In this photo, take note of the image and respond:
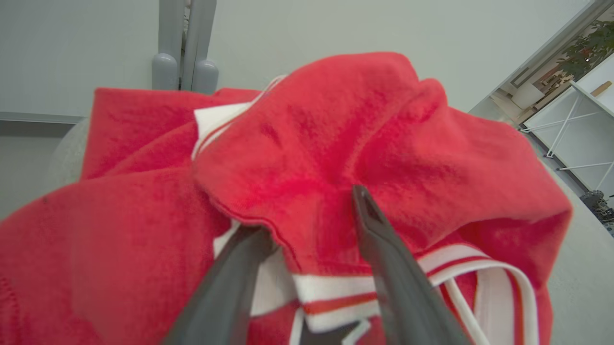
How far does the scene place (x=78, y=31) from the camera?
0.331m

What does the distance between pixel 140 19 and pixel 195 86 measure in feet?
0.433

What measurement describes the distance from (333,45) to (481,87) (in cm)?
63.4

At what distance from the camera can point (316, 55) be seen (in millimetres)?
506

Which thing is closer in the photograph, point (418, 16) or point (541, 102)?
point (418, 16)

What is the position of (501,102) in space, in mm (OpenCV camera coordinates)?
(2933, -1046, 3462)

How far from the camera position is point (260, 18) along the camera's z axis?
0.412 meters

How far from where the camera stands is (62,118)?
0.420m

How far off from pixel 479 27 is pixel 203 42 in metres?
0.662

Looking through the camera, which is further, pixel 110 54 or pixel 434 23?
pixel 434 23

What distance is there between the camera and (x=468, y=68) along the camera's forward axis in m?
0.705

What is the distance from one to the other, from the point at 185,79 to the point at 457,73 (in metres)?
0.748

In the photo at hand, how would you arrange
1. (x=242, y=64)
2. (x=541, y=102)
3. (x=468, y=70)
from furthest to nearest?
(x=541, y=102) → (x=468, y=70) → (x=242, y=64)

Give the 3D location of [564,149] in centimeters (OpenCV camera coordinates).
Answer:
(306.4, -26.8, 266.7)

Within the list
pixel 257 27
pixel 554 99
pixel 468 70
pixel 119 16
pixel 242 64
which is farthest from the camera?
pixel 554 99

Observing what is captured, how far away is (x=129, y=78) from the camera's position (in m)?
0.410

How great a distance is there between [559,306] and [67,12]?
0.693m

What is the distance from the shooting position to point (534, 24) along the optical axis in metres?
0.637

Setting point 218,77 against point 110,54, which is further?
point 218,77

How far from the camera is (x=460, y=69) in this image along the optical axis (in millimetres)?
693

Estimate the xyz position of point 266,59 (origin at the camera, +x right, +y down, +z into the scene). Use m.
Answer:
(-0.081, -0.230, 0.478)

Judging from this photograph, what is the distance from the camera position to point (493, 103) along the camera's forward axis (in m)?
3.311

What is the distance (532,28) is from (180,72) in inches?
37.31
